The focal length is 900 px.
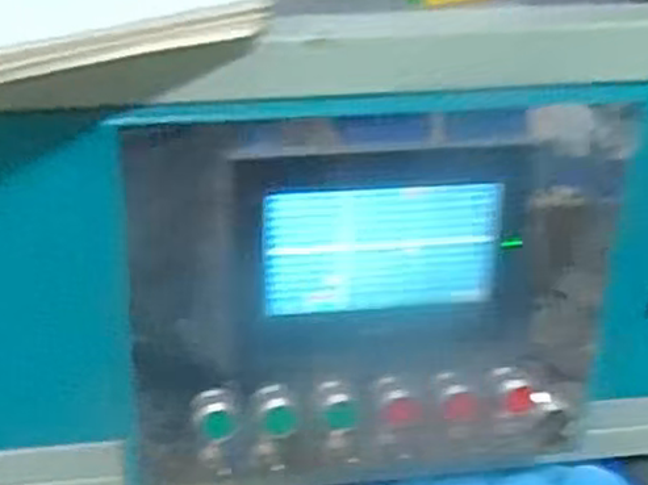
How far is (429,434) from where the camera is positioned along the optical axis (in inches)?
26.65

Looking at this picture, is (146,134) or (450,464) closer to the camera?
(146,134)

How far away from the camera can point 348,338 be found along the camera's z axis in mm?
651

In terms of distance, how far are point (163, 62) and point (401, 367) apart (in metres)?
0.272

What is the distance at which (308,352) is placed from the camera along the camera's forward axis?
0.648 m

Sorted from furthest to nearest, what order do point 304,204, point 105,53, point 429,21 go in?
point 429,21, point 304,204, point 105,53

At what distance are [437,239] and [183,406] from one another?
0.694 feet

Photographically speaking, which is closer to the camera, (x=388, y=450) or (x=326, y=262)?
(x=326, y=262)

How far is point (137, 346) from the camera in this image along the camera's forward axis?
2.003ft

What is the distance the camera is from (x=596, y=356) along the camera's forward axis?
70.7 cm

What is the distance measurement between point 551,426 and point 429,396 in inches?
3.90

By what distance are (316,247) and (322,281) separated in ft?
0.080

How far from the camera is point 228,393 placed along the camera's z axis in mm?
637

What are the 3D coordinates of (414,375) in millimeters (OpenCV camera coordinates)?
(66, 98, 666)

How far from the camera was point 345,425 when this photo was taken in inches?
26.22

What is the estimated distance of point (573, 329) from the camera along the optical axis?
690mm

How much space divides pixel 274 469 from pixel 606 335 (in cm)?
27.2

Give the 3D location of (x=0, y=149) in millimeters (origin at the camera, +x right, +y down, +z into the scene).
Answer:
(-211, -61, 578)

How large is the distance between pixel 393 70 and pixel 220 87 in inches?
5.14

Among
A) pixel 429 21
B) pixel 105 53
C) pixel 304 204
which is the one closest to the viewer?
pixel 105 53

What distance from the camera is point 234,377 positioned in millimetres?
634

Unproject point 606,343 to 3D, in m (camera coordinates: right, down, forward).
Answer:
(0.213, 0.079, 0.711)

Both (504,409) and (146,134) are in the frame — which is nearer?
(146,134)
